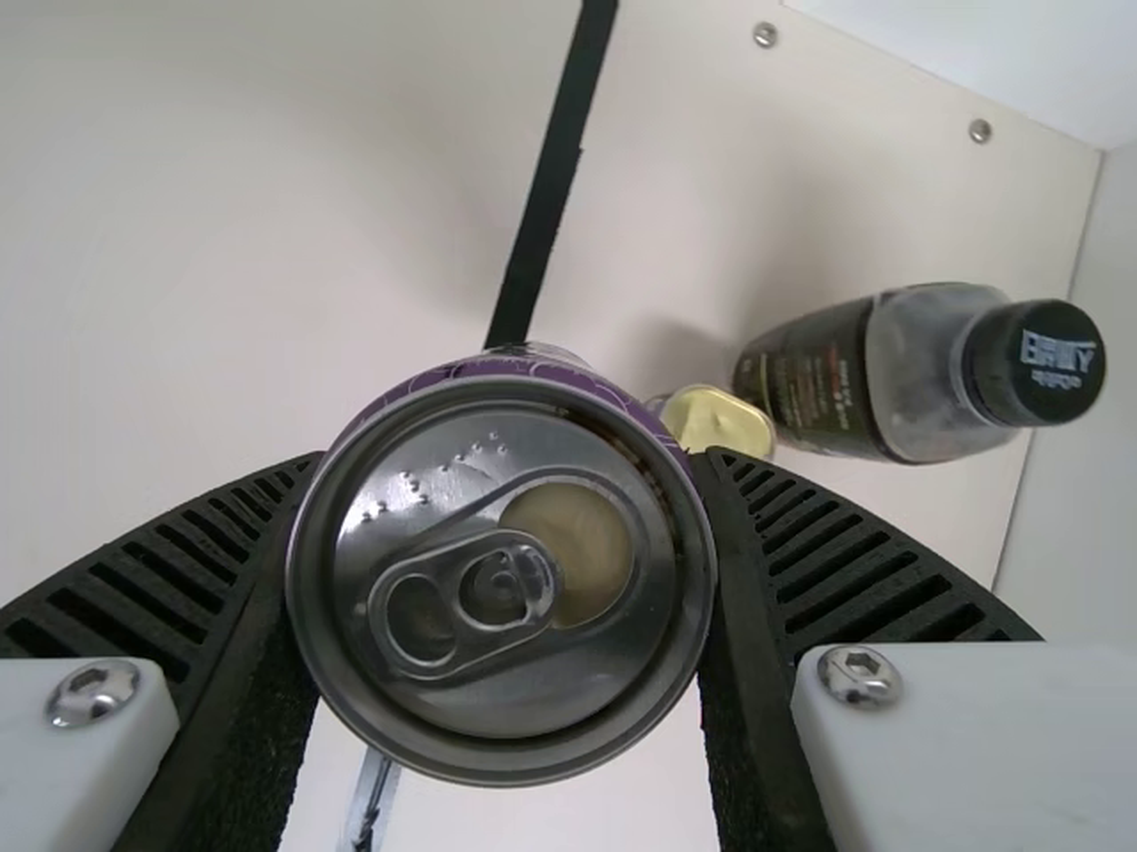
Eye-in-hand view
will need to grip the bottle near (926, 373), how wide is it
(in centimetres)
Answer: I'd estimate 6.4 centimetres.
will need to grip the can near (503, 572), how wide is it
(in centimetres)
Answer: I'd estimate 5.4 centimetres.
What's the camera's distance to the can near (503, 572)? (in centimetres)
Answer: Looks like 8.9 centimetres.
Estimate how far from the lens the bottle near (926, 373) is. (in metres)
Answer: Around 0.237 metres.
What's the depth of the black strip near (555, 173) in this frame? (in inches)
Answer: Estimated at 13.6 inches.
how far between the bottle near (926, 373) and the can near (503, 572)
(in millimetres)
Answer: 201 millimetres or so.
